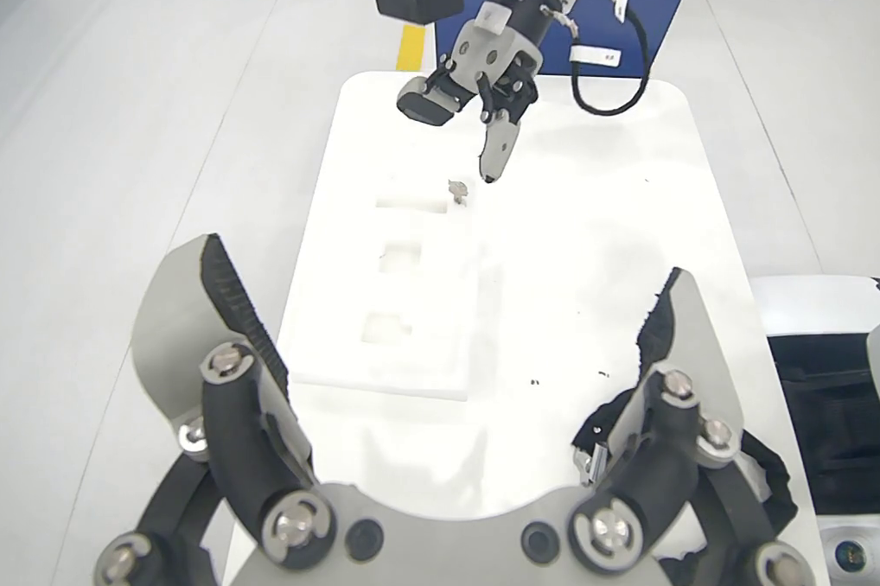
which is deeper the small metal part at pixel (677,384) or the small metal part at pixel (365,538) small metal part at pixel (677,384)
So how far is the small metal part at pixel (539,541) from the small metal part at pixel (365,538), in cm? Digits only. 2.6
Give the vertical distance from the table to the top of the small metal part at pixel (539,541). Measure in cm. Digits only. 41.1
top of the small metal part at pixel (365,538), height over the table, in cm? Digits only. 41.1
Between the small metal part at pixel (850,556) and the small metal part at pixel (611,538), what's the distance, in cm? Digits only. 87.8
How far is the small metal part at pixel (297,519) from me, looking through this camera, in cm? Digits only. 5.9
